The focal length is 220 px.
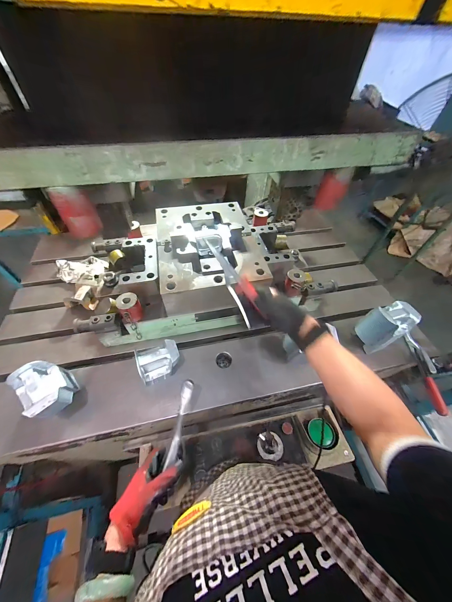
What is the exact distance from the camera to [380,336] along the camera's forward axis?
58.6 cm

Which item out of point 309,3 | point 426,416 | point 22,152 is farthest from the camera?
point 426,416

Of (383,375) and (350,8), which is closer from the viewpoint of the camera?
(350,8)

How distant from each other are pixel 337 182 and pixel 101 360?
2.232 ft

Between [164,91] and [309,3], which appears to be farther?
[164,91]

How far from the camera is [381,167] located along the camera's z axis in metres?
0.38

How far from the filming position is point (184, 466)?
1.840 ft

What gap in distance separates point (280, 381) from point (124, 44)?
69.8 centimetres

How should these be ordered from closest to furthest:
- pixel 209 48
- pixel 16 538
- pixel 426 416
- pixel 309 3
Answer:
pixel 309 3 < pixel 209 48 < pixel 16 538 < pixel 426 416

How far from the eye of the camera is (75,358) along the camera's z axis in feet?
1.93

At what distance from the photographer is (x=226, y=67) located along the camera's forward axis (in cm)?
32.5

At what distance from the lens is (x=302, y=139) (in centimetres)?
31.3

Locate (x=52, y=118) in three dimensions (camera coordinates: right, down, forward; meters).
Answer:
(-0.252, -0.264, 0.320)

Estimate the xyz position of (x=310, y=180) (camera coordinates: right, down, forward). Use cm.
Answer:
(18.7, -26.7, 48.7)

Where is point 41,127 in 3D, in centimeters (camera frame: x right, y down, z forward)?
(-26.9, -25.2, 32.1)

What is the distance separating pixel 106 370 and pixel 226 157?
56.4cm

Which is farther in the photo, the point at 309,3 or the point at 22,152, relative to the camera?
the point at 22,152

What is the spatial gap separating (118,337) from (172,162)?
1.481ft

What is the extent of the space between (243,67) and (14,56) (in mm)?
296

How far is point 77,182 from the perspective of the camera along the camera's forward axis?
29.3cm

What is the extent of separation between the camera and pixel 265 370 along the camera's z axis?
615 millimetres

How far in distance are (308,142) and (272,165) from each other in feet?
0.19

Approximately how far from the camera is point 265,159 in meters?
0.32
